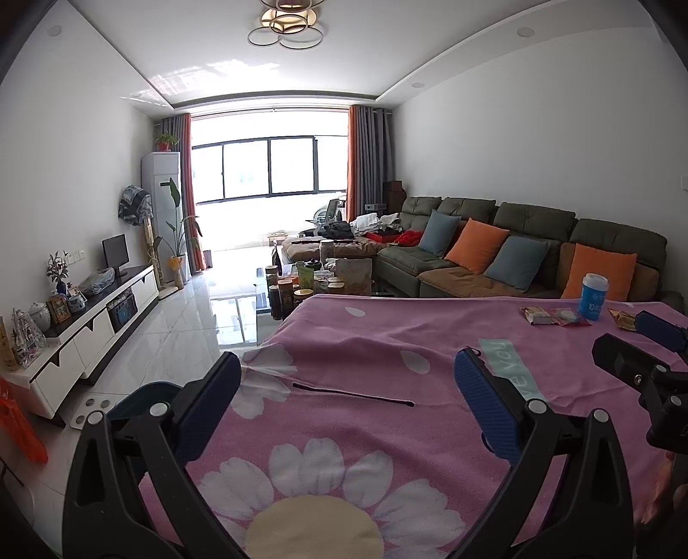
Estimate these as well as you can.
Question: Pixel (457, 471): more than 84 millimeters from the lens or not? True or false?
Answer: true

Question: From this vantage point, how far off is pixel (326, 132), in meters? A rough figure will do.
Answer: roughly 4.24 meters

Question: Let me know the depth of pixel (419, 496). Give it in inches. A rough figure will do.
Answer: roughly 5 inches

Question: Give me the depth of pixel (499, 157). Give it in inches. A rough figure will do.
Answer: roughly 74 inches

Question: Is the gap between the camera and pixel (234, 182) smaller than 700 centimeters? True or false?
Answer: true

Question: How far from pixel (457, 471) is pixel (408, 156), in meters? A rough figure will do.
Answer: roughly 3.74 meters

